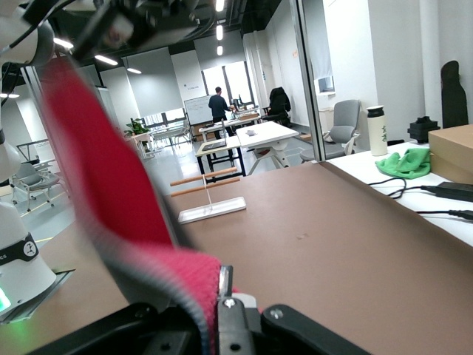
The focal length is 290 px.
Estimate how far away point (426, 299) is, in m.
0.437
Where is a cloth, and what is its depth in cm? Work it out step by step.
Pixel: (412, 166)
Edge pixels: (378, 167), (429, 161)
Span in pixels = √((429 − 378)² + (167 − 161)²) = 51 px
Real span ≈ 16.5 cm
Distance = focal length × real span ÷ span in pixels = 290 × 16.5 ÷ 51 = 93.8 cm
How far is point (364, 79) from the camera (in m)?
2.547
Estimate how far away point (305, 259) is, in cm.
60.8
